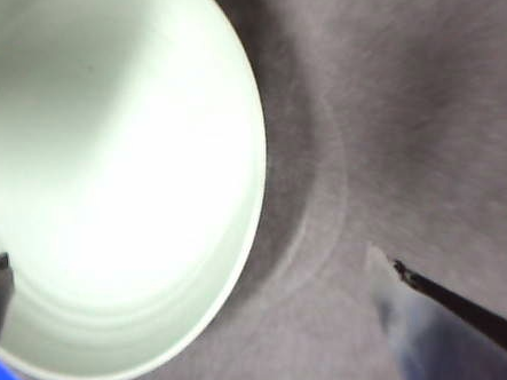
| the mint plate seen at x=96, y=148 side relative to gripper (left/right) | Left. |
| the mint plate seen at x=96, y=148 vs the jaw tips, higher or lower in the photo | Higher. |
